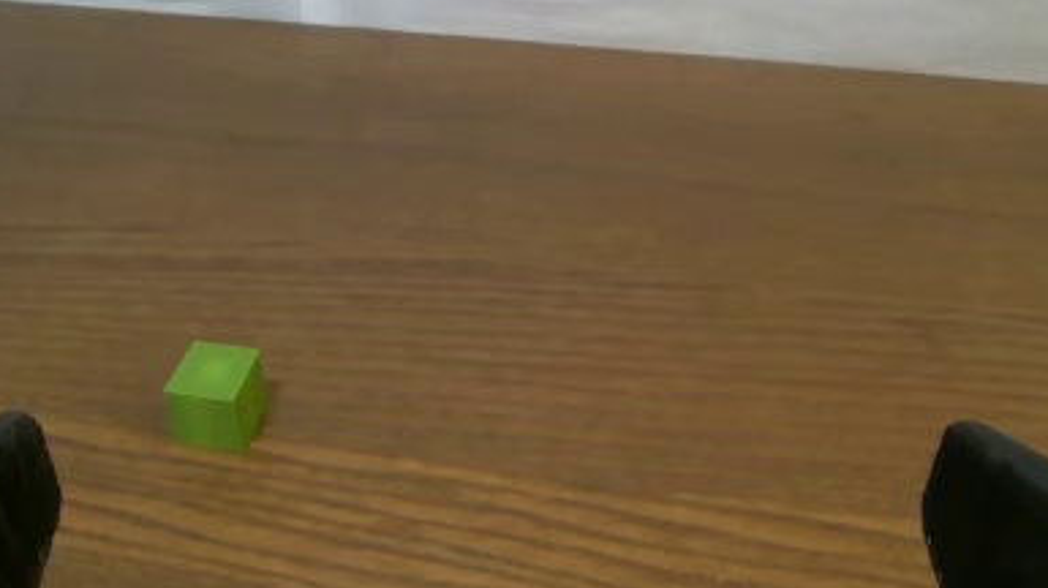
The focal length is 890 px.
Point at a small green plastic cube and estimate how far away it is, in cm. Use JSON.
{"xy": [213, 390], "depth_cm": 30.5}
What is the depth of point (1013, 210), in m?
0.461
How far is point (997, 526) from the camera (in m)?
0.085
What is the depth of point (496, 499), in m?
0.301
